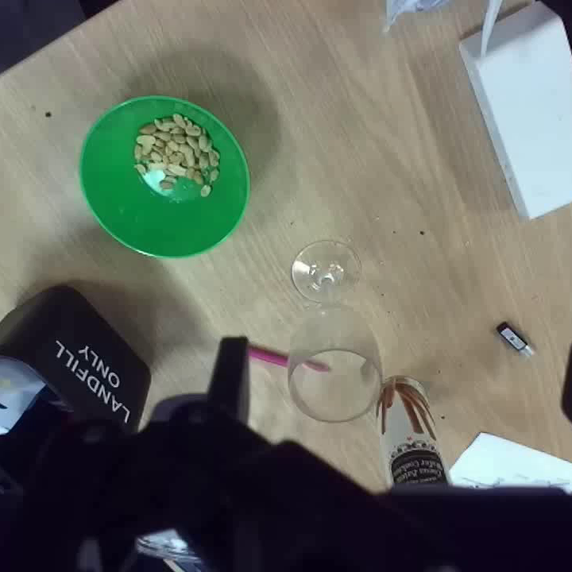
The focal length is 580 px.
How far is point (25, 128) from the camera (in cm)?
58.4
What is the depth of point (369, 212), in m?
0.62
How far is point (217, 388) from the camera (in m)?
0.13
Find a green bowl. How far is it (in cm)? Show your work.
Position in the image: (173, 223)
Edge pixels: (79, 176), (249, 176)
Size in pixels = 249 - 79 = 170 px
Physical size: about 15.9 cm
Depth = focal length * physical size / size in pixels = 580 * 15.9 / 170 = 54.2 cm
